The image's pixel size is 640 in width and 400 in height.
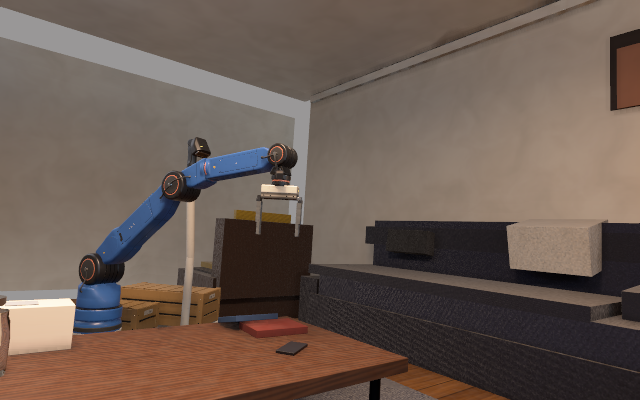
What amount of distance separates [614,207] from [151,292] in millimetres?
3085

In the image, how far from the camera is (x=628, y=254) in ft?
8.05

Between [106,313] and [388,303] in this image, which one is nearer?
[106,313]

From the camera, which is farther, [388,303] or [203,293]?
[388,303]

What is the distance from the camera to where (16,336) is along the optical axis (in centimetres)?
113.6

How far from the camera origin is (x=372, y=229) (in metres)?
4.14

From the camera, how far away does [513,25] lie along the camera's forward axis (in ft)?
11.54

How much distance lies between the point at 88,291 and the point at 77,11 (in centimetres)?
340.7

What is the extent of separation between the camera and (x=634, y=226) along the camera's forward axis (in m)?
2.44

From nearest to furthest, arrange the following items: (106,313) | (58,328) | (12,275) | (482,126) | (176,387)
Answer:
(176,387) < (58,328) < (106,313) < (482,126) < (12,275)

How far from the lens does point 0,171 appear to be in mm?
4556

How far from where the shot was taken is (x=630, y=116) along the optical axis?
2.83 m

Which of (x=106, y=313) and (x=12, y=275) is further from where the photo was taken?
(x=12, y=275)

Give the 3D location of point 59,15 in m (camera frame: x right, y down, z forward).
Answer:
(-2.589, -1.833, 4.035)

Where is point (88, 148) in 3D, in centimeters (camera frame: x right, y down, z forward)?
(-291.0, -64.7, 510.4)

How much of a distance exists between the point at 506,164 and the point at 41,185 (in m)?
5.06

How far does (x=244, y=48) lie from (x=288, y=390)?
4163mm

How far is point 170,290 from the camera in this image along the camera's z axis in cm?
223.9

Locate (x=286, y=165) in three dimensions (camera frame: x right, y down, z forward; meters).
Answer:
(-0.119, -0.123, 1.446)

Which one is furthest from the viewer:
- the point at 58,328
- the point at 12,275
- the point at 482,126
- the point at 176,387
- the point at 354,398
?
the point at 12,275

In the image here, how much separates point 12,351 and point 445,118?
3.79 metres

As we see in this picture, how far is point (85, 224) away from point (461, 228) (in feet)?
14.54

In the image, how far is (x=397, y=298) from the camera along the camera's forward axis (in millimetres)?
2864
